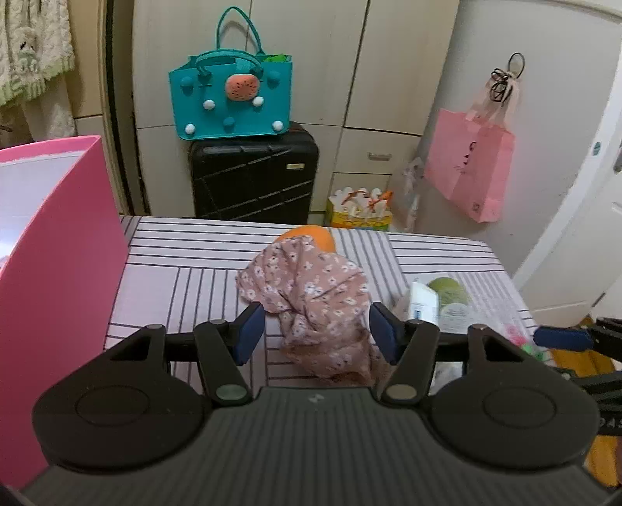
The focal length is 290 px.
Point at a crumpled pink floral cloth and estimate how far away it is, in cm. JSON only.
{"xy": [315, 296], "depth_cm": 15.5}
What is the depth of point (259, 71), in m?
0.58
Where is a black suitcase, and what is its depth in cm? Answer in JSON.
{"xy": [253, 175], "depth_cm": 74.1}
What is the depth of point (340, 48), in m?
0.75
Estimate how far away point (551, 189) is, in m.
0.52
